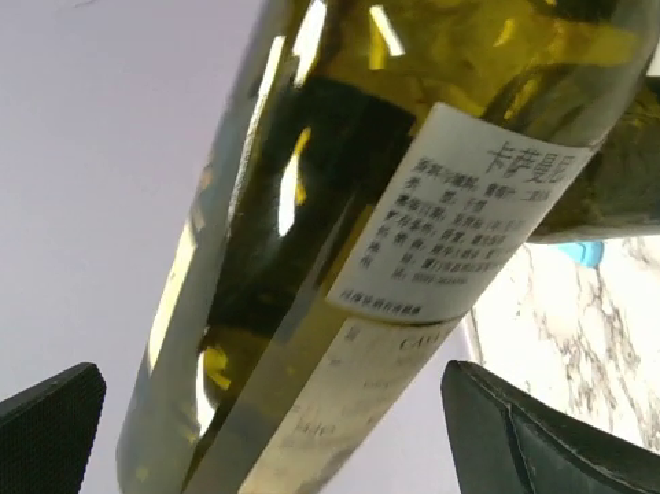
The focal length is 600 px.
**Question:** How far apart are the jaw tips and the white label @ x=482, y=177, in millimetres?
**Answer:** 72 mm

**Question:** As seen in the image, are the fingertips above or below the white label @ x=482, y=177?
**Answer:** below

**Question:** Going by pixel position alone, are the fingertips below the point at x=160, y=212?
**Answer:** yes

